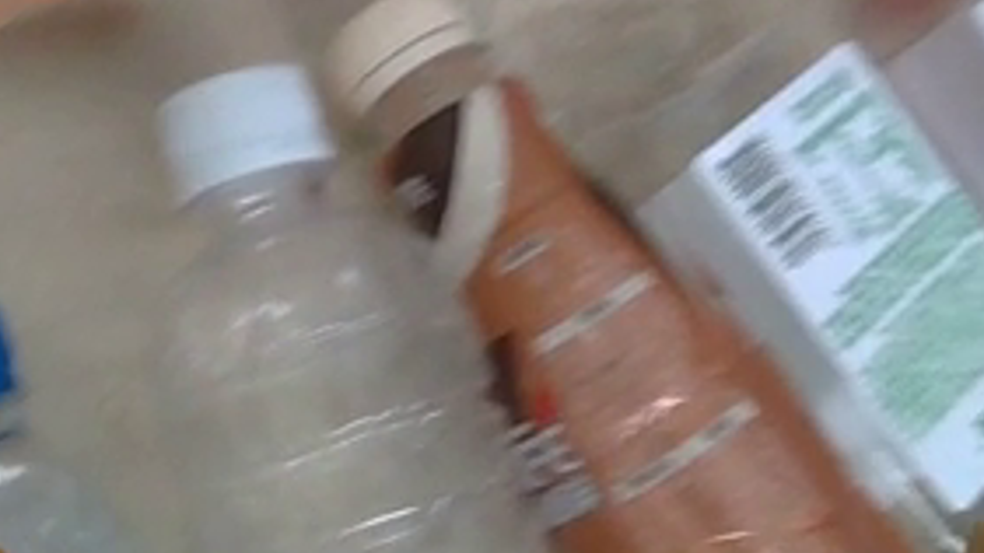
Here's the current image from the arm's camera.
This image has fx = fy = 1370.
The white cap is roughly 19 millimetres across.
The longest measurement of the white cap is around 31 millimetres.
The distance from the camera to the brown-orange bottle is 256 millimetres.
